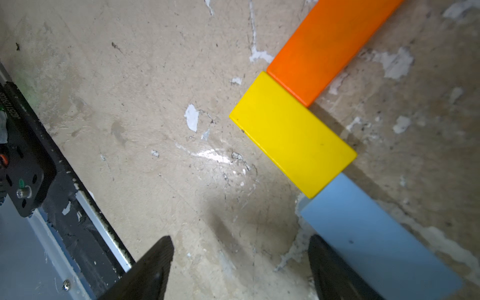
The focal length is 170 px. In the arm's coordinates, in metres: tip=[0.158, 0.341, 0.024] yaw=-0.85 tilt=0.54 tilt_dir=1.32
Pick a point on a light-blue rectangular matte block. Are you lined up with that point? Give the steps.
Light-blue rectangular matte block: pixel (400, 269)
Going straight down, the gripper lands at: (248, 230)
Error right in the picture ≈ 0.074 m
Error up in the picture ≈ 0.002 m
Picture right, in the arm's axes = (cos(yaw), sin(yaw)) = (cos(-0.85), sin(-0.85)) = (0.660, -0.751)
Picture up, in the arm's axes = (-sin(yaw), cos(yaw)) = (0.751, 0.660)
Move = error right × picture right + error up × picture up = 0.074 × (0.660, -0.751) + 0.002 × (0.751, 0.660) = (0.050, -0.054) m
New position = tip + move = (0.158, 0.341) + (0.050, -0.054) = (0.208, 0.287) m
Length of the move = √(0.050² + (-0.054)²) = 0.074 m
Lined up (within 0.02 m)? 0.074 ≥ 0.02, so no
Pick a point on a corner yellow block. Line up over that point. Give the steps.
Corner yellow block: pixel (309, 152)
Going straight down, the gripper lands at: (248, 230)
Error right in the picture ≈ 0.036 m
Error up in the picture ≈ 0.050 m
Picture right, in the arm's axes = (cos(yaw), sin(yaw)) = (cos(-0.85), sin(-0.85)) = (0.660, -0.751)
Picture up, in the arm's axes = (-sin(yaw), cos(yaw)) = (0.751, 0.660)
Move = error right × picture right + error up × picture up = 0.036 × (0.660, -0.751) + 0.050 × (0.751, 0.660) = (0.061, 0.006) m
New position = tip + move = (0.158, 0.341) + (0.061, 0.006) = (0.219, 0.347) m
Length of the move = √(0.061² + 0.006²) = 0.061 m
Lined up before moving (within 0.02 m)? 0.061 ≥ 0.02, so no
